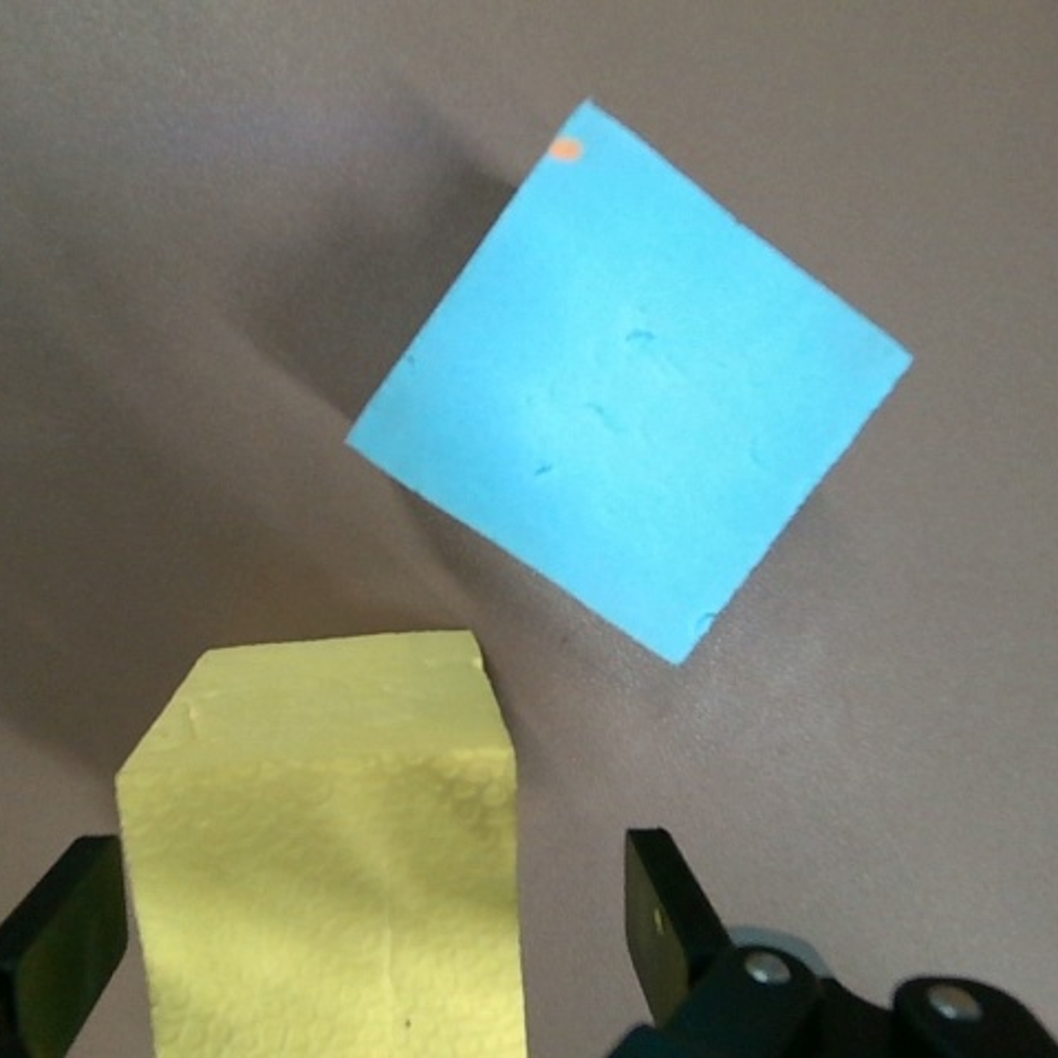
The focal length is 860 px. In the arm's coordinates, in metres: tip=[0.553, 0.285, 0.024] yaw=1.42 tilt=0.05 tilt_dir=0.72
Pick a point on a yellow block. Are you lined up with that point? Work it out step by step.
Yellow block: pixel (318, 794)
Spot straight below the gripper: (376, 842)
Gap right in the image ≈ -0.008 m
Gap up in the image ≈ 0.026 m
Image right, in the arm's axes = (cos(yaw), sin(yaw)) = (cos(1.42), sin(1.42)) = (0.150, 0.989)
Image up, in the arm's axes = (-sin(yaw), cos(yaw)) = (-0.989, 0.150)
Move = gap right * image right + gap up * image up = -0.008 * (0.150, 0.989) + 0.026 * (-0.989, 0.150) = (-0.027, -0.004) m
Goal = tip + move = (0.553, 0.285) + (-0.027, -0.004) = (0.526, 0.281) m
Distance to move = sqrt((-0.027)^2 + (-0.004)^2) = 0.027 m
Lined up (within 0.02 m)? 0.027 >= 0.02, so no
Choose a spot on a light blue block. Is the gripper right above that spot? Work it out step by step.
Light blue block: pixel (631, 386)
Spot straight below the gripper: (376, 842)
Gap right in the image ≈ 0.039 m
Gap up in the image ≈ 0.086 m
Image right, in the arm's axes = (cos(yaw), sin(yaw)) = (cos(1.42), sin(1.42)) = (0.150, 0.989)
Image up, in the arm's axes = (-sin(yaw), cos(yaw)) = (-0.989, 0.150)
Move = gap right * image right + gap up * image up = 0.039 * (0.150, 0.989) + 0.086 * (-0.989, 0.150) = (-0.079, 0.051) m
Goal = tip + move = (0.553, 0.285) + (-0.079, 0.051) = (0.474, 0.336) m
Distance to move = sqrt((-0.079)^2 + 0.051^2) = 0.094 m
Lined up (within 0.02 m)? 0.094 >= 0.02, so no
